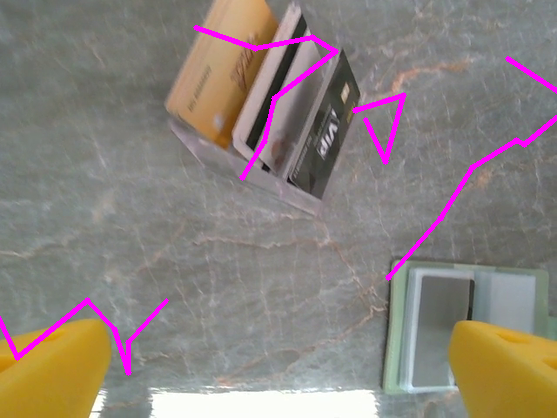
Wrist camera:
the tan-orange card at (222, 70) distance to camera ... 18.0 centimetres
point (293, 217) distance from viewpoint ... 25.3 centimetres
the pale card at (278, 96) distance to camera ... 20.1 centimetres
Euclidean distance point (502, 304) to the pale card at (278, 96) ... 26.2 centimetres
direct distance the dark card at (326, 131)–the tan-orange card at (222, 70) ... 8.0 centimetres
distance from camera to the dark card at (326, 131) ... 22.5 centimetres
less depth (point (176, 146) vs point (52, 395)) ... Point (52, 395)
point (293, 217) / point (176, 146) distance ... 9.7 centimetres
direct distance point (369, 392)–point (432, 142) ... 20.8 centimetres
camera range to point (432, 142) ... 28.5 centimetres
